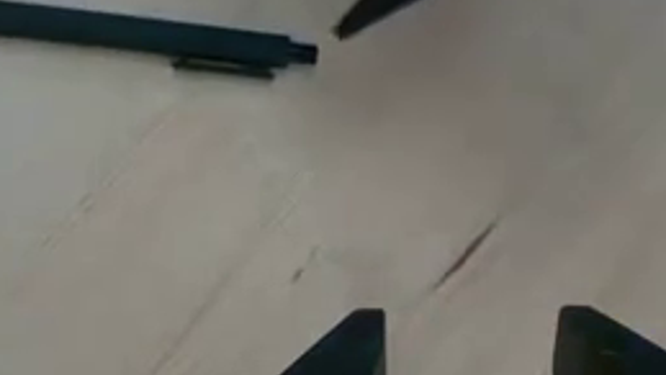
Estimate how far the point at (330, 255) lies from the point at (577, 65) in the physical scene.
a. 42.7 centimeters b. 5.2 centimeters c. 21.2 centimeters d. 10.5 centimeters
d. 10.5 centimeters
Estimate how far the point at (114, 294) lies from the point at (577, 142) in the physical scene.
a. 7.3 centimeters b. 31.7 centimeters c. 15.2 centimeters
c. 15.2 centimeters
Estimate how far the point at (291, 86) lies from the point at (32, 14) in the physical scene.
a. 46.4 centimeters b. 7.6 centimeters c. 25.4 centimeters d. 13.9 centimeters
b. 7.6 centimeters
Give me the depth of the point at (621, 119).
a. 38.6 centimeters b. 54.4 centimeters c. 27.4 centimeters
c. 27.4 centimeters
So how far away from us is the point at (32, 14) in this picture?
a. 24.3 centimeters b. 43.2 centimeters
a. 24.3 centimeters
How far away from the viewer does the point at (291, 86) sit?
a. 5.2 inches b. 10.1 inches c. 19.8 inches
b. 10.1 inches
